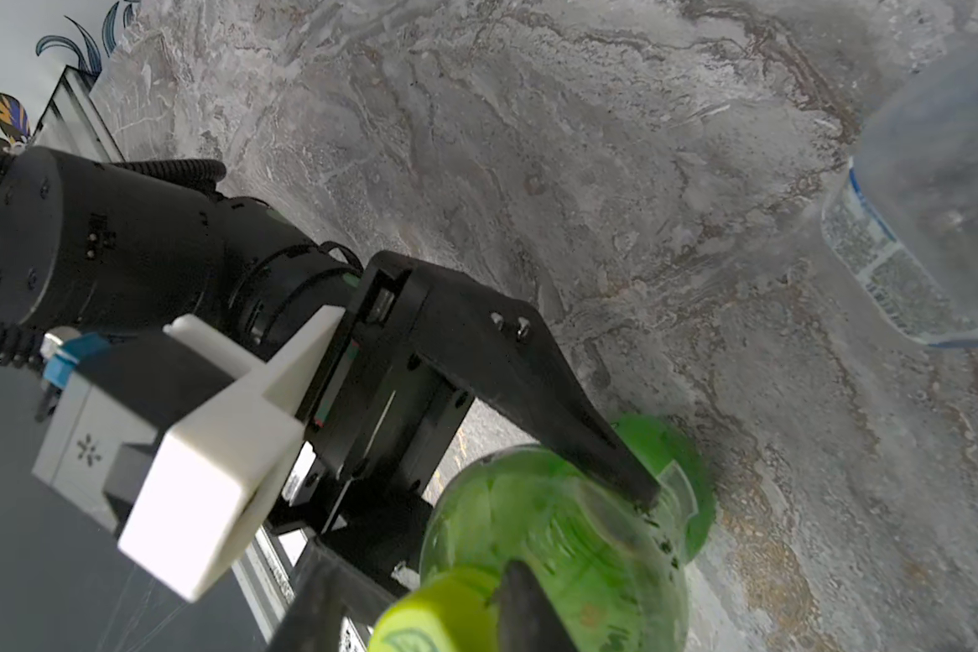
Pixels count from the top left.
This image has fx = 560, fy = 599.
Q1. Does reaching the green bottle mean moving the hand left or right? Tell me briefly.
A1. Measured against the claw, the green bottle lies right.

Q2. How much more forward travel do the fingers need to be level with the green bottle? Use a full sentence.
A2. The forward offset of the green bottle from the gripper's fingertips along the gripper's axis is 0.038 m.

